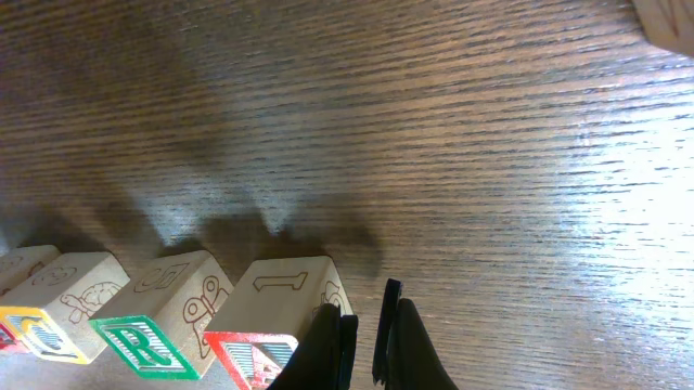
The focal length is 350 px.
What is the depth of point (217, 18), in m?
0.082
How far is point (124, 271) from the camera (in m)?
0.145
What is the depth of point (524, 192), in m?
0.084
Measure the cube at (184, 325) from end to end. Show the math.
Physical size ≈ 3.8 cm
Opposite edges: (137, 276), (214, 357)
Size in pixels = √((214 − 137)² + (357 − 276)²) = 112 px
